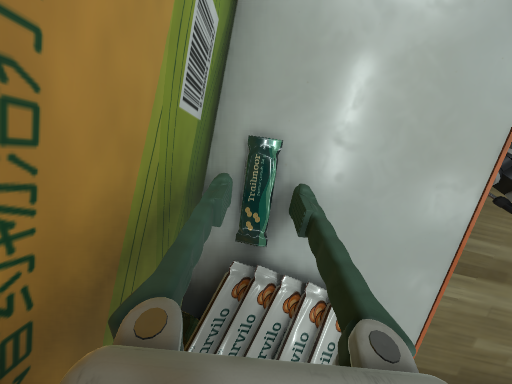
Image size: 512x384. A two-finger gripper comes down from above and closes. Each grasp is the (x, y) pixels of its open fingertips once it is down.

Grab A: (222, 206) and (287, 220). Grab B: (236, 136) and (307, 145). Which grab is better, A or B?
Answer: A

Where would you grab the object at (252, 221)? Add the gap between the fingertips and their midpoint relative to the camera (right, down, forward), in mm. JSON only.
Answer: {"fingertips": [[233, 189], [283, 196]], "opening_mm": 52, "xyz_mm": [2, 1, 195]}

